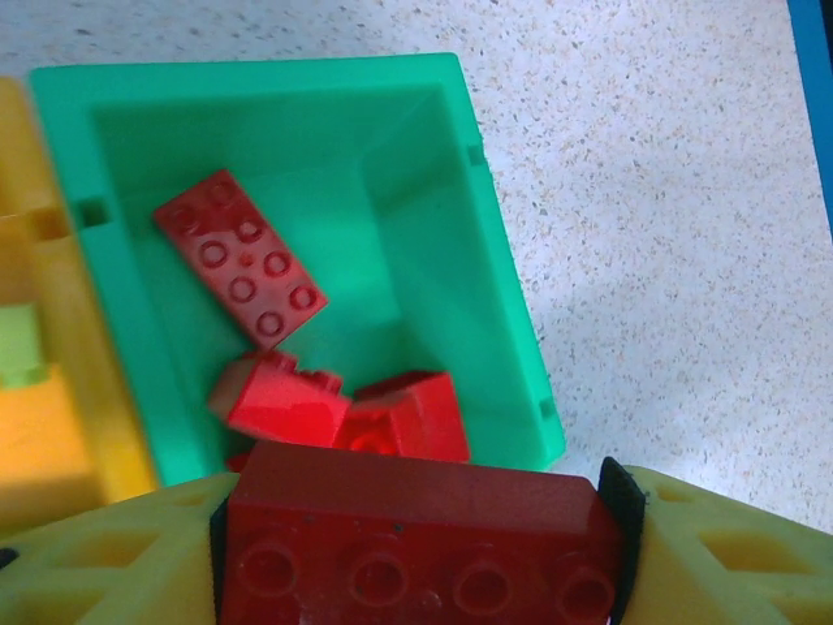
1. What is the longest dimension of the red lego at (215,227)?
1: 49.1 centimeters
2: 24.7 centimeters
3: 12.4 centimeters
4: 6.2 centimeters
4
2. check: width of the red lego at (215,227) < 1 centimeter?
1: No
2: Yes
1
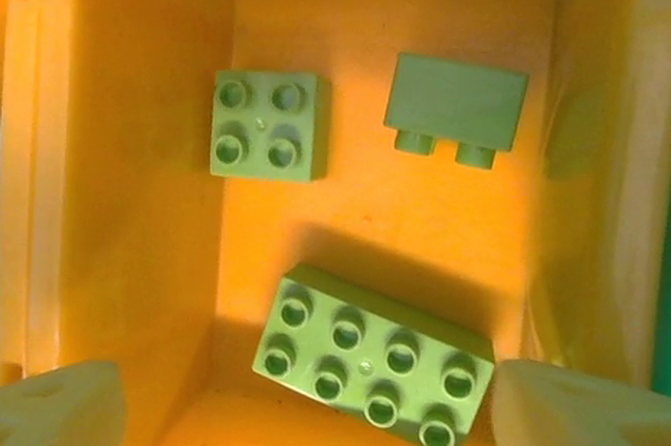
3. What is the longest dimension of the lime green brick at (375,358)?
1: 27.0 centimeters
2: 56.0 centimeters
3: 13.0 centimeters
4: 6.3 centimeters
4
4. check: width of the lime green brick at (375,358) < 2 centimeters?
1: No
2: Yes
1
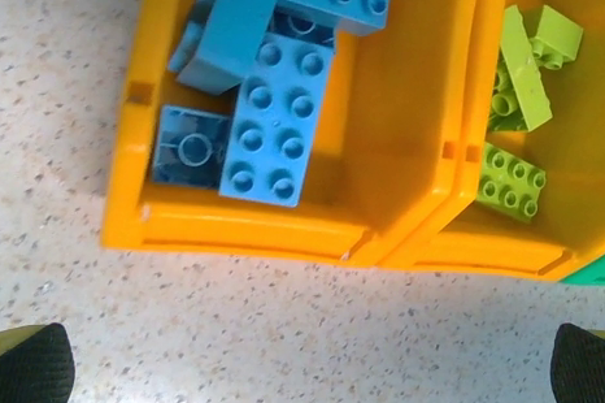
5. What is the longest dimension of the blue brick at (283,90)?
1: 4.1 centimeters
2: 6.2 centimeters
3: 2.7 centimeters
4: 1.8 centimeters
2
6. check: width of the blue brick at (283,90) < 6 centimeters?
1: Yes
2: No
1
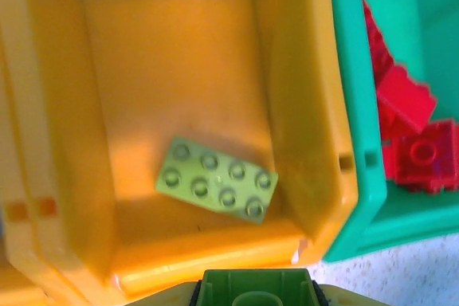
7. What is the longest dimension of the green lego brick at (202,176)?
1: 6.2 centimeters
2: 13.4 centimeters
1
